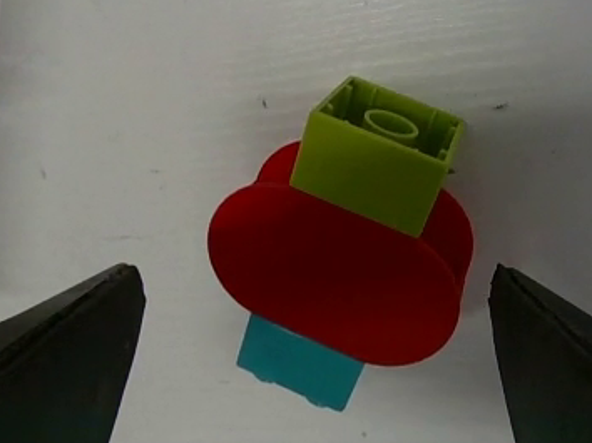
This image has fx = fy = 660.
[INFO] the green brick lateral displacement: Right: 14 mm
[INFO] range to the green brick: 138 mm
